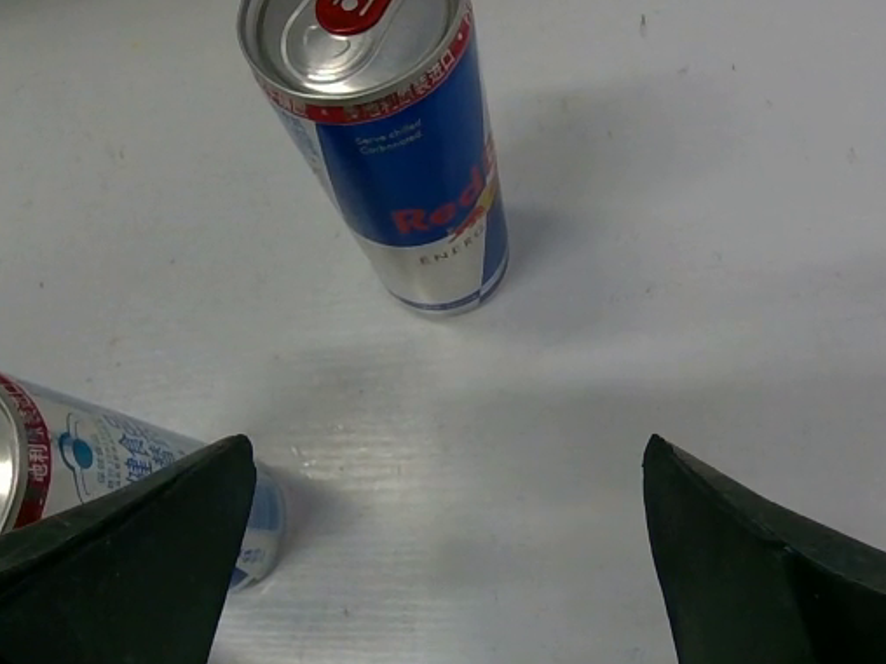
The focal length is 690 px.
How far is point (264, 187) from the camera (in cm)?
29.9
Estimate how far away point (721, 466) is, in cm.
24.3
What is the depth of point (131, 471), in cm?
16.2
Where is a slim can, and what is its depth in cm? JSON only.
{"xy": [360, 46], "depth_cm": 14.8}
